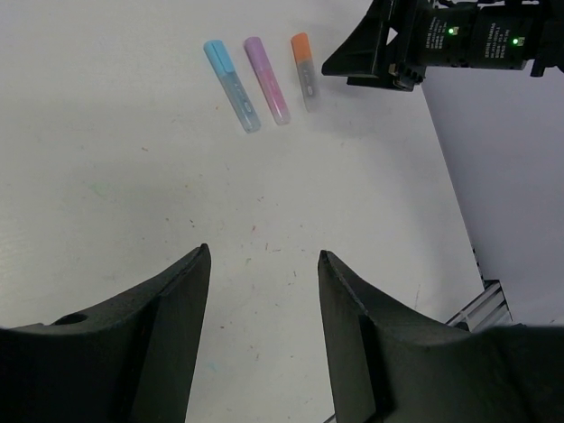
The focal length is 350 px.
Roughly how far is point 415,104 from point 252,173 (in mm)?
442

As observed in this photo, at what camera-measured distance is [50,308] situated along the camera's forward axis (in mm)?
287

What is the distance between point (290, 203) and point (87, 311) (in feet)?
1.27

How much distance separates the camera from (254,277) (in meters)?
0.41

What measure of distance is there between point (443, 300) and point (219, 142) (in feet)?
1.58

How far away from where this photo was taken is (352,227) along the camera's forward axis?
523 mm

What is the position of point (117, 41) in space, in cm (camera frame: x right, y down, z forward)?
(-17.2, -17.9, 36.7)

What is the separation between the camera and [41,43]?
32.3 centimetres

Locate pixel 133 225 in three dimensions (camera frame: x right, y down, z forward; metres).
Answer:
(-0.144, 0.013, 0.339)

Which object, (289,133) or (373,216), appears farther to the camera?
(373,216)

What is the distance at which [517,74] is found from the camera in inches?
25.93

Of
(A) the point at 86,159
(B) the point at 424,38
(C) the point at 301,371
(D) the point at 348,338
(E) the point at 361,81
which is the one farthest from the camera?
(E) the point at 361,81

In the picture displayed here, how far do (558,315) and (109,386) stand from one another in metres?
0.87

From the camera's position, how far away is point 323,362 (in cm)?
44.2

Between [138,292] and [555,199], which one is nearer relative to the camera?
[138,292]

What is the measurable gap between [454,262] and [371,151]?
0.28m

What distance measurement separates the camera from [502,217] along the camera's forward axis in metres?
0.73

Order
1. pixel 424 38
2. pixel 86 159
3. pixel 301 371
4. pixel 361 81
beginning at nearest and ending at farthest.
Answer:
pixel 86 159
pixel 424 38
pixel 301 371
pixel 361 81

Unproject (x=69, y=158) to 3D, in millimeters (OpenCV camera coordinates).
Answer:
(-194, -48, 317)

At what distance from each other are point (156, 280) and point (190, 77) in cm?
36.1

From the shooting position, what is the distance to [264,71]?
0.46m

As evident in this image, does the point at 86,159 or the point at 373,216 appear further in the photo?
the point at 373,216

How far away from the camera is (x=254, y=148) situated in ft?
1.46
